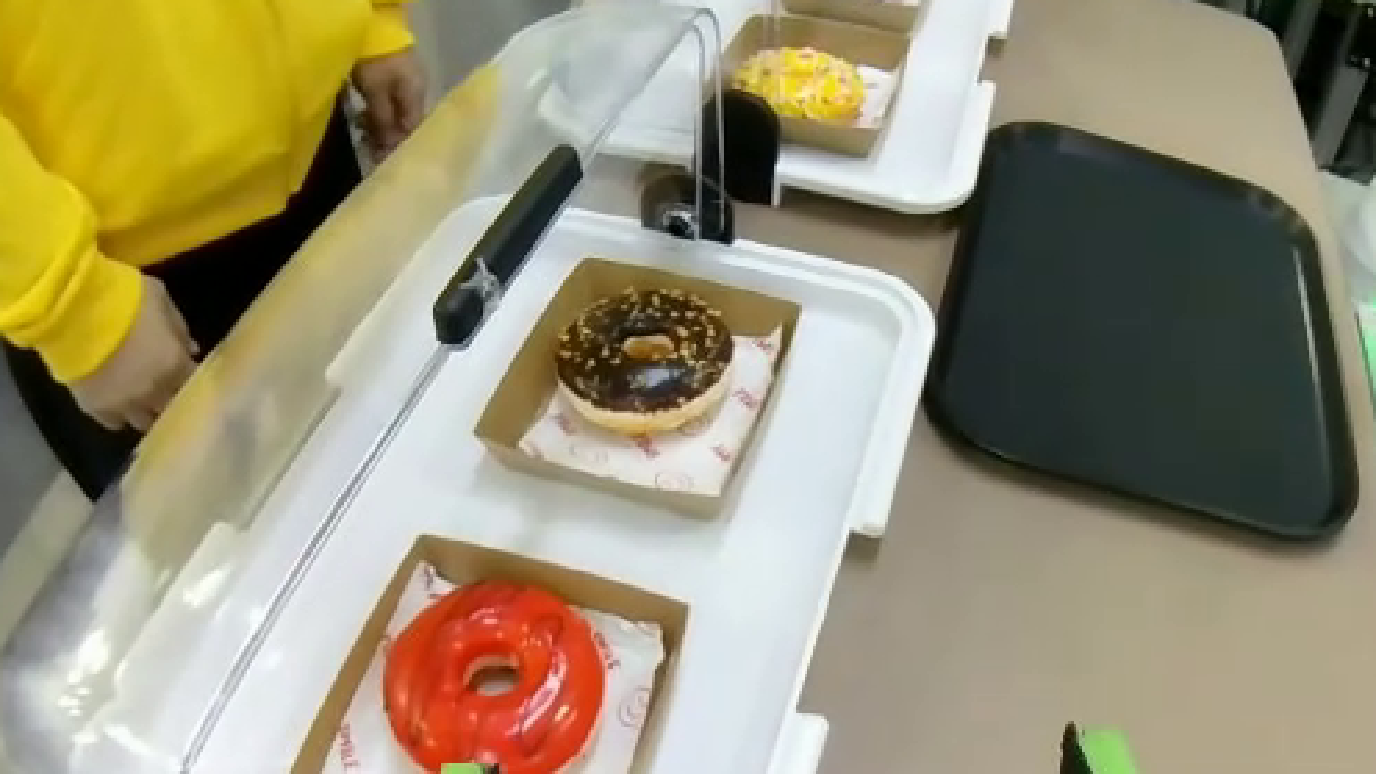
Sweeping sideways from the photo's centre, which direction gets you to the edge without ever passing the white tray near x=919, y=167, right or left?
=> left
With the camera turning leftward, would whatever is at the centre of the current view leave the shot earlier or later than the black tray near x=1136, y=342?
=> later
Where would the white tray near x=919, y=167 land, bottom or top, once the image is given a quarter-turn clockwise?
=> bottom
